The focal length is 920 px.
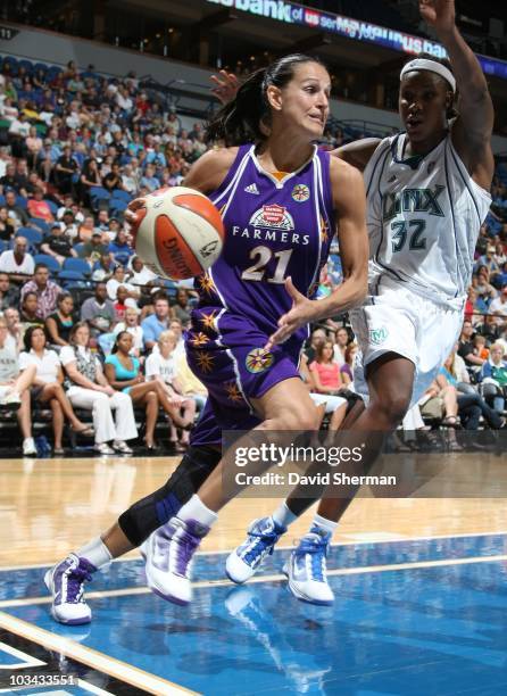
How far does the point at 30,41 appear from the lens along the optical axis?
19203 mm

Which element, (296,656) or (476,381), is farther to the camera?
(476,381)

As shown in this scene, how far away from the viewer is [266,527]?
12.1 ft

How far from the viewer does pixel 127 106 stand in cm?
1858

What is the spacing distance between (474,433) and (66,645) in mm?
9636

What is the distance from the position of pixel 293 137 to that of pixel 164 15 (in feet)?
64.5

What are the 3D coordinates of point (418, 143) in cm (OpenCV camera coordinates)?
(70, -86, 391)

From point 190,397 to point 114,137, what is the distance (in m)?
8.26

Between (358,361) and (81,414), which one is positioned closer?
(358,361)

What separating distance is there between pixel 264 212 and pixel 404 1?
79.6ft

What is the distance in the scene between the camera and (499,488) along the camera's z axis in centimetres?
805

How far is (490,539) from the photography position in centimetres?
516

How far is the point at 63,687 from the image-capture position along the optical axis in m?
2.38

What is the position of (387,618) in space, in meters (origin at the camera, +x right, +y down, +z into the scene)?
(0.48, 0.97, 3.32)

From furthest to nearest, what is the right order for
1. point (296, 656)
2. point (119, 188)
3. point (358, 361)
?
point (119, 188)
point (358, 361)
point (296, 656)

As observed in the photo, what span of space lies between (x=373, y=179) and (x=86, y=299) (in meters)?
7.49

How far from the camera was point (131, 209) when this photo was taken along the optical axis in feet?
10.1

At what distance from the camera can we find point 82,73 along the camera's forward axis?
1906 centimetres

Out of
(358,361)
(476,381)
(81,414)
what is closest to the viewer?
(358,361)

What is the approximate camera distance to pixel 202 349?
312cm

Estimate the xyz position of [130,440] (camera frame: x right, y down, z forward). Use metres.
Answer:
(-1.36, 1.02, 10.22)

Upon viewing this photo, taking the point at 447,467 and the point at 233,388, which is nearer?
the point at 233,388

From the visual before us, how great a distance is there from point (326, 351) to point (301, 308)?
7.84 metres
